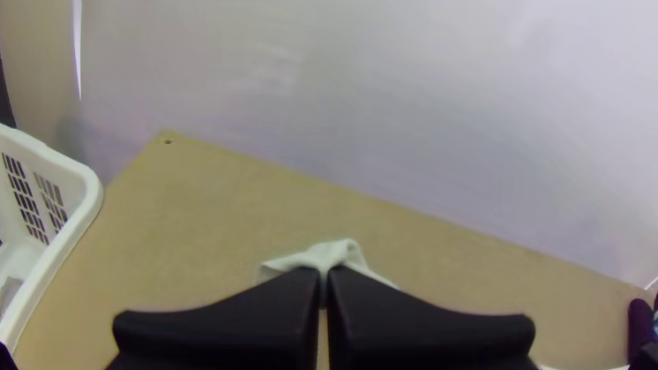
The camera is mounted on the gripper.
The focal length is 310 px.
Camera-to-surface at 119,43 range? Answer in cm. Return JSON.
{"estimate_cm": 43.4}

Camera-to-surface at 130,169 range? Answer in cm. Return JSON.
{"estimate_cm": 30.8}

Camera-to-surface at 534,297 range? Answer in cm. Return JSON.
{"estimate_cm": 33.2}

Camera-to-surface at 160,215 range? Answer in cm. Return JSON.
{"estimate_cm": 27.7}

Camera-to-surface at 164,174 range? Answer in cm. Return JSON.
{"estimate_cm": 31.8}

